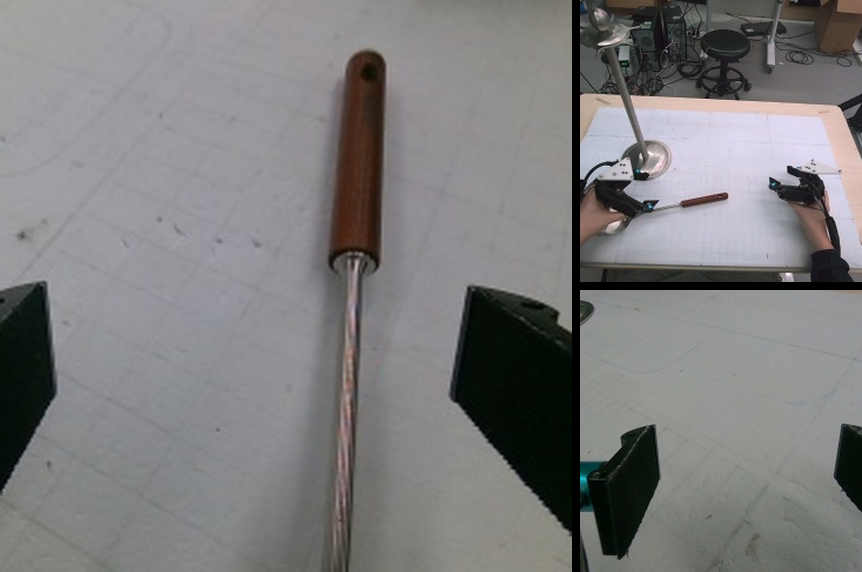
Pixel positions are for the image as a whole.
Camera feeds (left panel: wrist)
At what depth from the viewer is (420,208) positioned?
220 millimetres

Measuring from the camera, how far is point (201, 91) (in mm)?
245

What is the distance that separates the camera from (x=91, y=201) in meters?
0.20

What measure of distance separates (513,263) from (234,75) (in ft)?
0.50

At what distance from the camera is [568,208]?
0.23 m

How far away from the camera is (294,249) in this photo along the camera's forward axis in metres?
0.20

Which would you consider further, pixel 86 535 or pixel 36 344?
pixel 86 535

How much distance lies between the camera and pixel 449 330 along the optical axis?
0.619 ft

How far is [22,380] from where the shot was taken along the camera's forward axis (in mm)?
83

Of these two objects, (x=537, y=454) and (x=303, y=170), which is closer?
(x=537, y=454)

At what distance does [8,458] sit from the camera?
3.02 inches

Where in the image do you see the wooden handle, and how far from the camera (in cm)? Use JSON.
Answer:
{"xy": [356, 153], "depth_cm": 20.7}

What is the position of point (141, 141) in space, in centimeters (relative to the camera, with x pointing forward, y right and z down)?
(22.1, -6.4, -6.4)

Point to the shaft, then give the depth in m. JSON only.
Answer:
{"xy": [346, 394], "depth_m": 0.161}

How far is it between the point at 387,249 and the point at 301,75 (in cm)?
11.1

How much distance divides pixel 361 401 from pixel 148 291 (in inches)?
3.15

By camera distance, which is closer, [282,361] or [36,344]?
[36,344]

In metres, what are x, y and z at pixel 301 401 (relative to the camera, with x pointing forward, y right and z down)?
(0.166, 0.004, 0.036)

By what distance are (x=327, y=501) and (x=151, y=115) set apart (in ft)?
0.58
